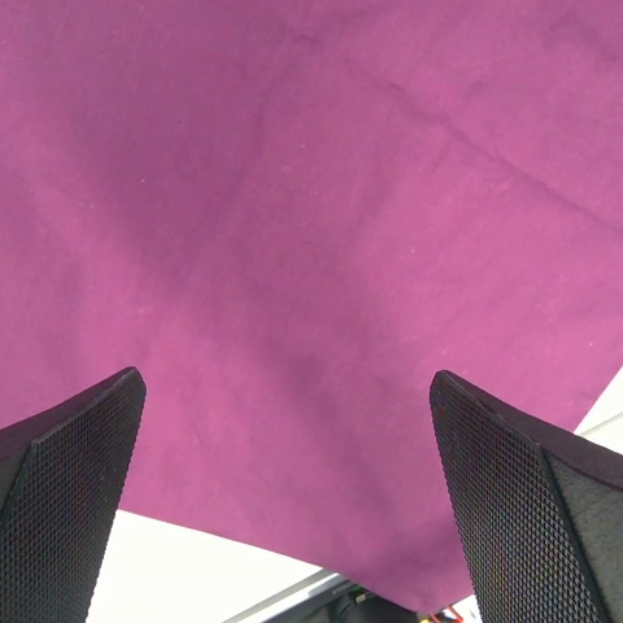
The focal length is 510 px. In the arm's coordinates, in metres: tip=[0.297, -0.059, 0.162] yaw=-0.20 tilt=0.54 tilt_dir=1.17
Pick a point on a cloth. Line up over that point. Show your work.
Cloth: at (291, 208)
Spot straight below the gripper: (257, 264)
Offset right in the image ~ 0.020 m
Offset up in the image ~ 0.032 m
Image right, in the arm's axes = (cos(yaw), sin(yaw)) = (cos(-0.20), sin(-0.20)) = (0.980, -0.199)
Image up, in the arm's axes = (-sin(yaw), cos(yaw)) = (0.199, 0.980)
Move = offset right * image right + offset up * image up = 0.020 * (0.980, -0.199) + 0.032 * (0.199, 0.980) = (0.026, 0.027) m
New position = tip + move = (0.297, -0.059) + (0.026, 0.027) = (0.323, -0.032) m
Distance to move = sqrt(0.026**2 + 0.027**2) = 0.037 m
Already lined up (within 0.02 m)? 0.037 >= 0.02, so no
